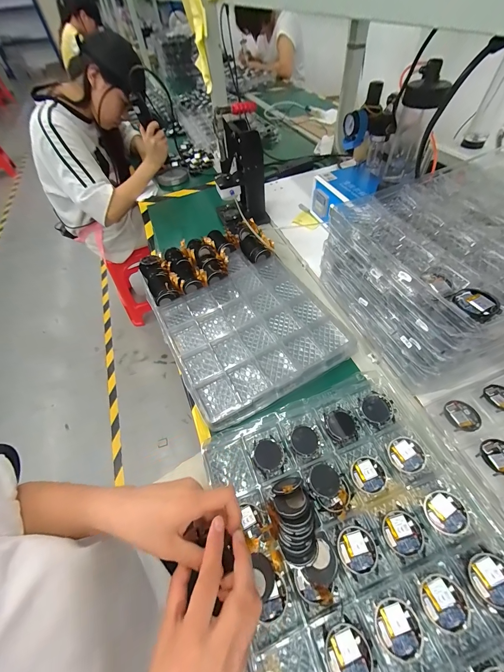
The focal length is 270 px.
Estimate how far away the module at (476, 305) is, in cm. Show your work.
Edges: (461, 290), (494, 317)
True size ≈ 5.1 cm
Apparent size = √((494 - 461)² + (317 - 290)²) = 43 px
Distance from the camera = focal length · true size / apparent size = 270 · 5.1 / 43 = 32.0 cm
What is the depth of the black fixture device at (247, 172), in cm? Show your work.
Edges: (246, 100), (258, 225)
True size ≈ 32.2 cm
Apparent size = √((258 - 246)² + (225 - 100)²) = 126 px
Distance from the camera = focal length · true size / apparent size = 270 · 32.2 / 126 = 69.0 cm
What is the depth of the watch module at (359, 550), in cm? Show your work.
Edges: (356, 525), (356, 575)
True size ≈ 5.8 cm
Apparent size = 575 - 525 = 50 px
Distance from the camera = focal length · true size / apparent size = 270 · 5.8 / 50 = 31.3 cm
